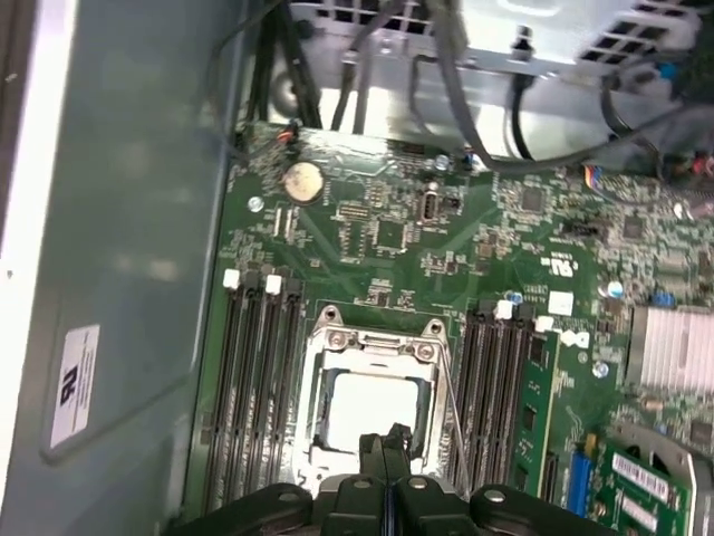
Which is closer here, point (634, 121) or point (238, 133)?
point (238, 133)

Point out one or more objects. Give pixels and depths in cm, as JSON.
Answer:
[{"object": "cpu", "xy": [367, 408], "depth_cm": 22.5}]

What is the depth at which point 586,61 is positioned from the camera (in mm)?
248

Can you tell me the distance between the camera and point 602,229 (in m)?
0.240

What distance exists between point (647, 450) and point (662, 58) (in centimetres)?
19.7

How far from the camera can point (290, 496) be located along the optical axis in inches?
4.21

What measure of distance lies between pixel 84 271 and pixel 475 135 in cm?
16.2

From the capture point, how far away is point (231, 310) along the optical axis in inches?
8.94

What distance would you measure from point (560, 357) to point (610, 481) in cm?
6.3

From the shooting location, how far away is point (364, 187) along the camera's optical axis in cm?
23.6

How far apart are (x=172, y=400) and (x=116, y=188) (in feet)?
0.363

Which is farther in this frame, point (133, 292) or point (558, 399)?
point (558, 399)

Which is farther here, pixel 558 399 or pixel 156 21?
pixel 558 399

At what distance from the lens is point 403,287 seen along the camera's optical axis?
0.236m

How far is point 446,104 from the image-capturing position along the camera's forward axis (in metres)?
0.253

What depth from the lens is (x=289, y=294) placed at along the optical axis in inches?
8.62

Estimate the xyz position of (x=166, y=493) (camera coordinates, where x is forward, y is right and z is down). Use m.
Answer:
(0.216, -0.093, 0.108)

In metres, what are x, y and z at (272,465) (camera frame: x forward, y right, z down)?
(0.229, -0.043, 0.099)
